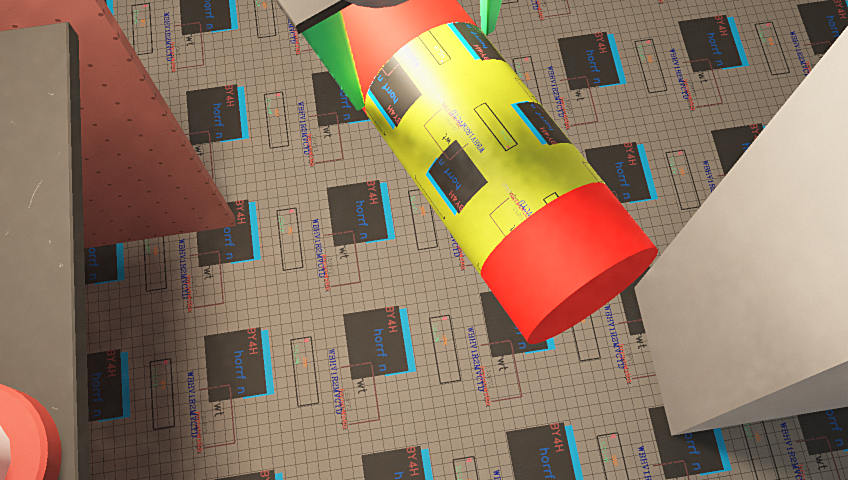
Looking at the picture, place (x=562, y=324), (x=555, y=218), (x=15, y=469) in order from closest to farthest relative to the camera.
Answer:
(x=555, y=218)
(x=562, y=324)
(x=15, y=469)

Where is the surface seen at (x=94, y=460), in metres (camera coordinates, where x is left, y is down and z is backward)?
(0.558, 0.374, -1.431)

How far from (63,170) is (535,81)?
1.070m

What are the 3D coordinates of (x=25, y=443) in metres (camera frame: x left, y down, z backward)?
(0.317, 0.162, -0.672)

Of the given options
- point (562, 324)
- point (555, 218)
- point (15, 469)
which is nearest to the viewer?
point (555, 218)

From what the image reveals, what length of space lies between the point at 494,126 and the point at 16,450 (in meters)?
0.500

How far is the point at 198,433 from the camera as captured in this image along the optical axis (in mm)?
1445

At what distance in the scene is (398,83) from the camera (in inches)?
16.54

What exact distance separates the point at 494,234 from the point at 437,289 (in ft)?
3.738

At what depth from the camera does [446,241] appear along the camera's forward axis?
1.558 metres

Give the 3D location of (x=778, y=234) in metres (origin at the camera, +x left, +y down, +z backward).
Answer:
(-0.393, -0.006, -0.935)

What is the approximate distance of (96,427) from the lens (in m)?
1.450

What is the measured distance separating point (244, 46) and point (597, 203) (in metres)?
1.433

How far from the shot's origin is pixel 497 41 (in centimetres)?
170.0

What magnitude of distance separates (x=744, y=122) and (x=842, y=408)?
55.8 centimetres

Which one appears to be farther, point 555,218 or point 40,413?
point 40,413

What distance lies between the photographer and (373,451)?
143.3cm

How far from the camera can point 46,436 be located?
2.224 feet

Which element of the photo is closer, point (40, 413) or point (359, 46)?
point (359, 46)

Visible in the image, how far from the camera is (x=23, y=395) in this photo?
27.21 inches

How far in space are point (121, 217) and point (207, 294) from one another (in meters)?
0.202

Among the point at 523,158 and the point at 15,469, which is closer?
the point at 523,158

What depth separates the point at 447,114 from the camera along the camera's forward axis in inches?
15.99
